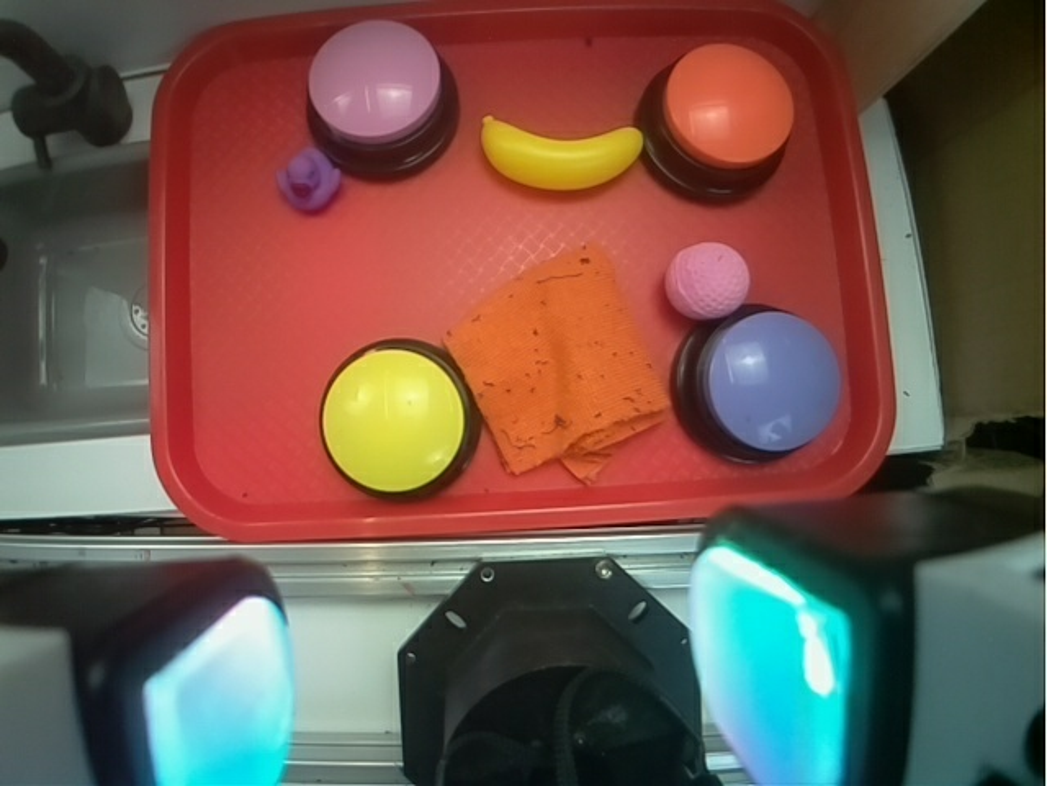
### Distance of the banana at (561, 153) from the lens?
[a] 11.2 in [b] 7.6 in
[a]

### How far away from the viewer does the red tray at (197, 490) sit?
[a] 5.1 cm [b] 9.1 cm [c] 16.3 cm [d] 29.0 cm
[d]

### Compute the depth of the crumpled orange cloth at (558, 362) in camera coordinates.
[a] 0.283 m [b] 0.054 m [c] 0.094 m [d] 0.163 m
[a]

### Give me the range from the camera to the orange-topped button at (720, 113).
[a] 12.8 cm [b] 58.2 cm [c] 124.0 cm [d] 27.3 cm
[d]

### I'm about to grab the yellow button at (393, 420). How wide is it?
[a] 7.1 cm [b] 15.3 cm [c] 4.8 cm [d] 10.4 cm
[a]

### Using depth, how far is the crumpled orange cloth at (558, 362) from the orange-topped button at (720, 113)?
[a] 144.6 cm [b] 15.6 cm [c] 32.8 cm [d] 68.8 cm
[b]

